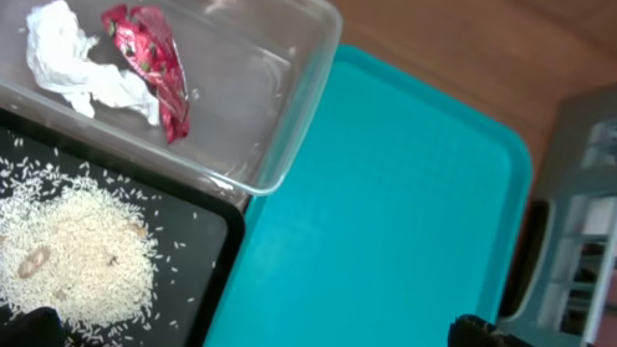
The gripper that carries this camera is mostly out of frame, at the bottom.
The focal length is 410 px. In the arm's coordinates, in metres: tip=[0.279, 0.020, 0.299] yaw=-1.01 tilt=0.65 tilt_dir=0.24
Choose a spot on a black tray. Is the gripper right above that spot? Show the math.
Black tray: at (204, 218)
Where the gripper would land: (181, 270)
Error right in the image ≈ 0.021 m
Error up in the image ≈ 0.051 m
Image right, in the arm's axes = (cos(yaw), sin(yaw)) = (cos(-1.01), sin(-1.01)) = (0.532, -0.847)
Image up, in the arm's axes = (-sin(yaw), cos(yaw)) = (0.847, 0.532)
Move = error right × image right + error up × image up = 0.021 × (0.532, -0.847) + 0.051 × (0.847, 0.532) = (0.054, 0.009) m
New position = tip + move = (0.279, 0.020) + (0.054, 0.009) = (0.333, 0.029) m
Distance to move = √(0.054² + 0.009²) = 0.055 m
Lined up (within 0.02 m)? 0.055 ≥ 0.02, so no
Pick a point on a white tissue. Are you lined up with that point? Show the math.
White tissue: at (70, 75)
Where the gripper would land: (181, 270)
Error right in the image ≈ -0.104 m
Error up in the image ≈ 0.167 m
Image right, in the arm's axes = (cos(yaw), sin(yaw)) = (cos(-1.01), sin(-1.01)) = (0.532, -0.847)
Image up, in the arm's axes = (-sin(yaw), cos(yaw)) = (0.847, 0.532)
Move = error right × image right + error up × image up = -0.104 × (0.532, -0.847) + 0.167 × (0.847, 0.532) = (0.086, 0.177) m
New position = tip + move = (0.279, 0.020) + (0.086, 0.177) = (0.365, 0.197) m
Distance to move = √(0.086² + 0.177²) = 0.197 m
Lined up (within 0.02 m)? 0.197 ≥ 0.02, so no
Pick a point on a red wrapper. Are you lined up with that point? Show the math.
Red wrapper: at (136, 25)
Where the gripper would land: (181, 270)
Error right in the image ≈ -0.052 m
Error up in the image ≈ 0.223 m
Image right, in the arm's axes = (cos(yaw), sin(yaw)) = (cos(-1.01), sin(-1.01)) = (0.532, -0.847)
Image up, in the arm's axes = (-sin(yaw), cos(yaw)) = (0.847, 0.532)
Move = error right × image right + error up × image up = -0.052 × (0.532, -0.847) + 0.223 × (0.847, 0.532) = (0.161, 0.163) m
New position = tip + move = (0.279, 0.020) + (0.161, 0.163) = (0.440, 0.183) m
Distance to move = √(0.161² + 0.163²) = 0.229 m
Lined up (within 0.02 m)? 0.229 ≥ 0.02, so no
